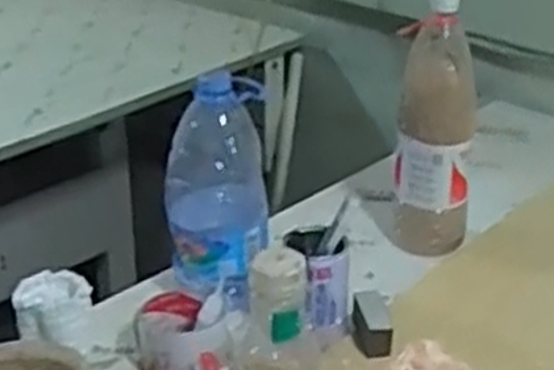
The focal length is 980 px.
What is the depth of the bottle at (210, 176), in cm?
100.7
